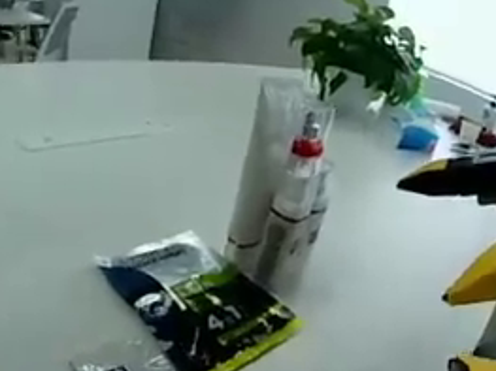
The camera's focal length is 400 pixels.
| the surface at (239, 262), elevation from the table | 1.7 cm |
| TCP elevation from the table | 14.3 cm |
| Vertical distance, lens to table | 24.3 cm |
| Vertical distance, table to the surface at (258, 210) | 7.5 cm |
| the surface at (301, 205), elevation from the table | 9.5 cm |
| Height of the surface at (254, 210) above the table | 7.3 cm |
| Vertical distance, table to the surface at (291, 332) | 0.0 cm |
